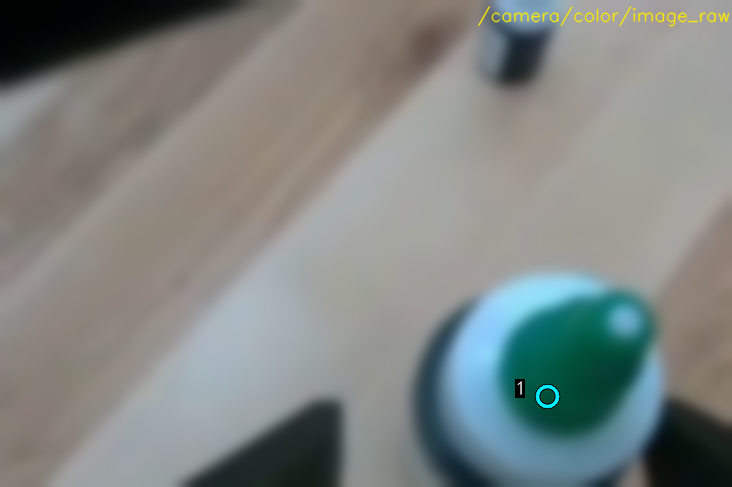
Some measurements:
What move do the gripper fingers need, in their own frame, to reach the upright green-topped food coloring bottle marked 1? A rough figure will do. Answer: 0.00 m to the right, 0.02 m up, 0.02 m back.
